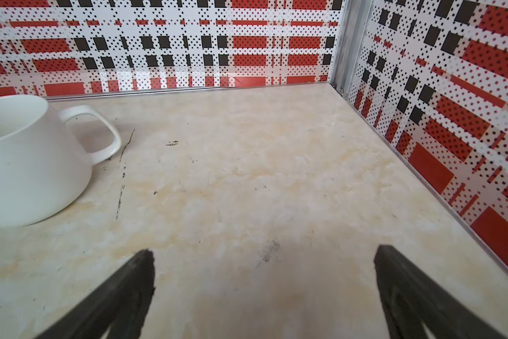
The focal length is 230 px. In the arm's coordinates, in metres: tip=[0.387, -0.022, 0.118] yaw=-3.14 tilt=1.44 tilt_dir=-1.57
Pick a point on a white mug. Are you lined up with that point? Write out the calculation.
White mug: at (5, 164)
Where the gripper would land if it went straight down: below the image
Offset right in the image ~ -0.202 m
Offset up in the image ~ 0.089 m
Image right, in the arm's axes = (cos(yaw), sin(yaw)) = (cos(-3.14), sin(-3.14)) = (-1.000, -0.002)
Image up, in the arm's axes = (-sin(yaw), cos(yaw)) = (0.002, -1.000)
Move = offset right * image right + offset up * image up = -0.202 * (-1.000, -0.002) + 0.089 * (0.002, -1.000) = (0.202, -0.089) m
Goal = tip + move = (0.387, -0.022) + (0.202, -0.089) = (0.589, -0.111) m
Distance to move = sqrt(0.202**2 + (-0.089)**2) = 0.221 m
Lined up (within 0.02 m)? 0.221 >= 0.02, so no
